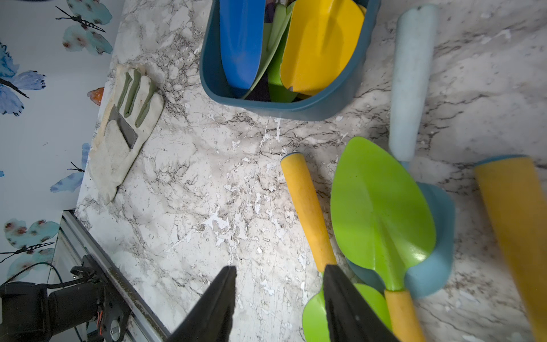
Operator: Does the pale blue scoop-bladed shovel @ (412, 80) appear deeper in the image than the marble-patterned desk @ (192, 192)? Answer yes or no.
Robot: No.
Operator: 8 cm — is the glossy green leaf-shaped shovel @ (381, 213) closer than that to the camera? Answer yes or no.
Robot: No.
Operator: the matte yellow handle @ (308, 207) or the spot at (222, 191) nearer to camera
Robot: It looks like the matte yellow handle @ (308, 207) is nearer.
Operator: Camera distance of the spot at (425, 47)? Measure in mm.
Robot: About 132 mm.
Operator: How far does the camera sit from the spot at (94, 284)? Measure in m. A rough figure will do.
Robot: Around 0.36 m.
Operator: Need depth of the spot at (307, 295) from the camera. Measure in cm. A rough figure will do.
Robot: Depth: 19 cm.
